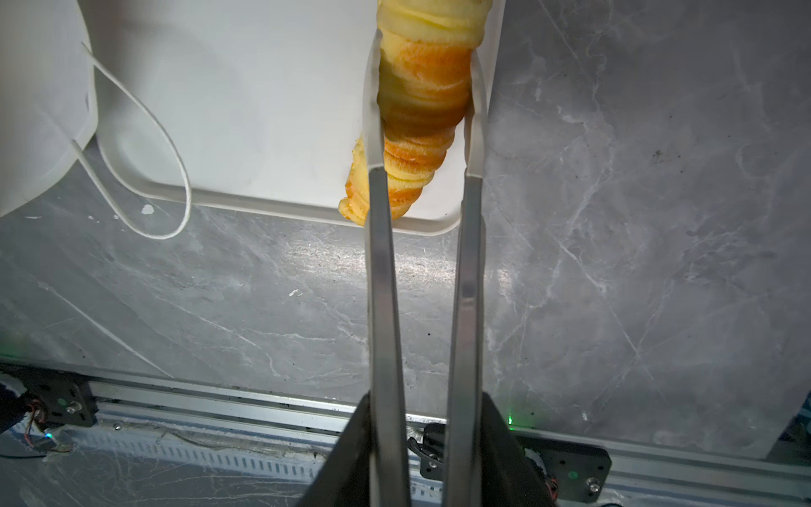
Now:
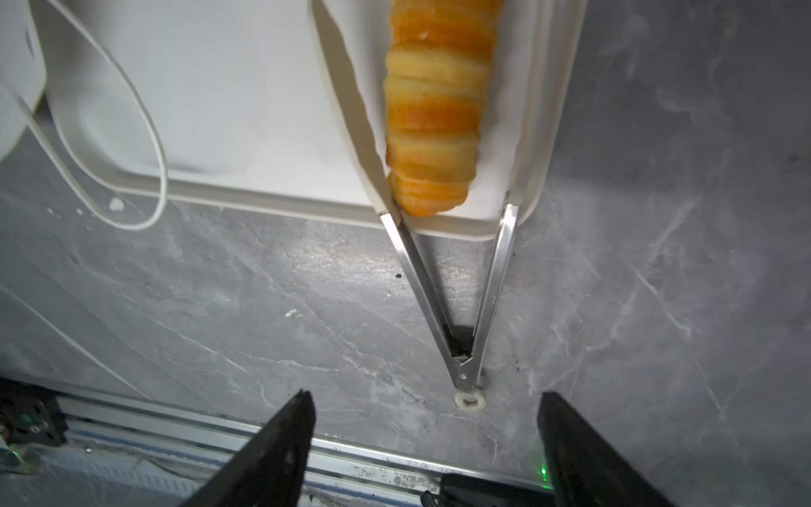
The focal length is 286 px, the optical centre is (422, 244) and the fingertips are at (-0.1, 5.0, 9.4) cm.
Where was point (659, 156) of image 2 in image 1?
[565, 155]
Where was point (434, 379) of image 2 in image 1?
[412, 341]
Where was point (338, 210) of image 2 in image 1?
[326, 213]
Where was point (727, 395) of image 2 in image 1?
[639, 338]
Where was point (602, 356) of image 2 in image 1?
[542, 312]
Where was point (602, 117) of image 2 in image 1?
[521, 128]
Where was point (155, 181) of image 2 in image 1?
[181, 191]
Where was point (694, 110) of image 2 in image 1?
[586, 121]
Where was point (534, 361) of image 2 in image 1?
[490, 320]
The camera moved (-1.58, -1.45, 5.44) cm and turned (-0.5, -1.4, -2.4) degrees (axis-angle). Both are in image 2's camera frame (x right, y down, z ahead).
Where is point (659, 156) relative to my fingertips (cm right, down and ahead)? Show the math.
Same point in image 1: (565, 155)
Lens distortion: small
Corrected for the turn = (565, 155) rotated by (0.5, 1.4, 2.4) degrees = (578, 157)
Parallax in x = 578 - 659 = -81 px
Pixels from centre = 578 - 422 = 156 px
Depth = (focal length * move right - pixels from centre * move ahead) / parallax = (286 * (-1.58) - 156 * 5.44) / (-81) = (-451.88 - 848.64) / (-81) = -1300.52 / (-81) = 16.1 cm
Right of the camera ~ 13.3 cm
Down from the camera ~ -4.6 cm
From the fingertips = (right, down, depth) - fingertips = (13.3, -4.6, 16.1) - (-0.1, 5.0, 9.4) = (13.4, -9.6, 6.7) cm
Is that point where the fingertips would close? no
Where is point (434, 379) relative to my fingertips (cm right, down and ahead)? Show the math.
Same point in image 1: (412, 341)
Lens distortion: small
Corrected for the turn = (412, 341) rotated by (0.5, 1.4, 2.4) degrees = (415, 338)
Parallax in y = 338 - 379 = -41 px
Pixels from centre = 338 - 244 = 94 px
Depth = (focal length * move down - pixels from centre * move ahead) / parallax = (286 * (-1.45) - 94 * 5.44) / (-41) = (-414.7 - 511.36) / (-41) = -926.06 / (-41) = 22.6 cm
Right of the camera ~ 0.9 cm
Down from the camera ~ 10.0 cm
From the fingertips = (right, down, depth) - fingertips = (0.9, 10.0, 22.6) - (-0.1, 5.0, 9.4) = (1.0, 5.0, 13.2) cm
Is that point where the fingertips would close? no
